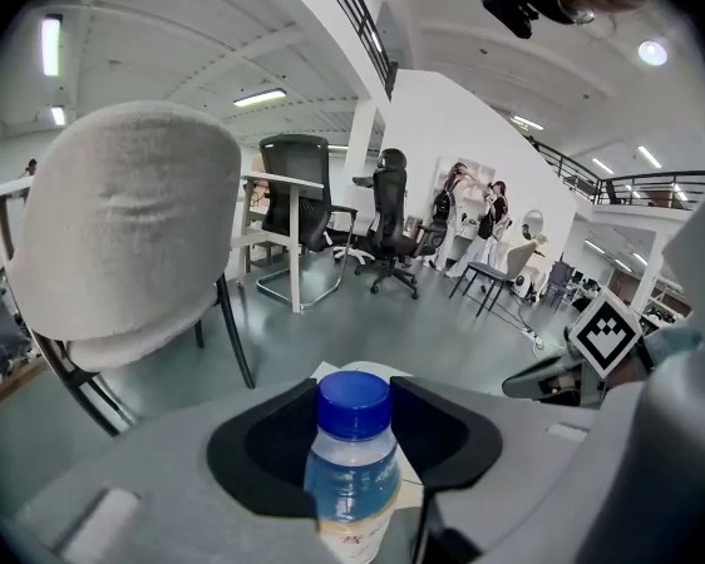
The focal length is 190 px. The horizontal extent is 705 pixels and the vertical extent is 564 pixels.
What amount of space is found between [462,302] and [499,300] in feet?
3.035

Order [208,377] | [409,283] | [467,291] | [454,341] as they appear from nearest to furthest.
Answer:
[208,377] → [454,341] → [409,283] → [467,291]

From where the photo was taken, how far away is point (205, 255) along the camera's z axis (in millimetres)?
262

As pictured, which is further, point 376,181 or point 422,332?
point 376,181

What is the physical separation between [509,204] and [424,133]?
200.1 cm

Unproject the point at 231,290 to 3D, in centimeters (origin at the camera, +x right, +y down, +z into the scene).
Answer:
(-86.5, 5.6, 122.4)

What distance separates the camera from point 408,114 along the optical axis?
2850 mm

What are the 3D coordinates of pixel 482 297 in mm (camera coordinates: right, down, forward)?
(1644, 194, 2140)

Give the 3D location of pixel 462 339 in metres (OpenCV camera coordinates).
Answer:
(0.797, 0.413, 1.239)

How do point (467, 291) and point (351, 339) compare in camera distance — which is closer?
point (351, 339)

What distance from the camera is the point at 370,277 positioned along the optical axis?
1968mm

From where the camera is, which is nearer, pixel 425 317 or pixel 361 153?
pixel 425 317

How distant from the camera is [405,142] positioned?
303.2cm

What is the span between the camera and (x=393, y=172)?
1.312 meters

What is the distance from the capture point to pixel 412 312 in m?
1.452

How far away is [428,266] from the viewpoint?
289.8cm

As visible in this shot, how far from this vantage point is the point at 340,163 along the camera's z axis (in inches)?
204.35

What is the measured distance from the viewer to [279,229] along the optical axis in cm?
111.4

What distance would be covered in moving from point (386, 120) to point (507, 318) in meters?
3.912

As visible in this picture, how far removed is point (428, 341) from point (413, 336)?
4.15 inches

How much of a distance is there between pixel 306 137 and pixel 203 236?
83.4cm

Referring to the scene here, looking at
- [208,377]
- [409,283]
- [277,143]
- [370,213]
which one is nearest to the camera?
[208,377]

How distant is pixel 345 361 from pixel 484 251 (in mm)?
2686
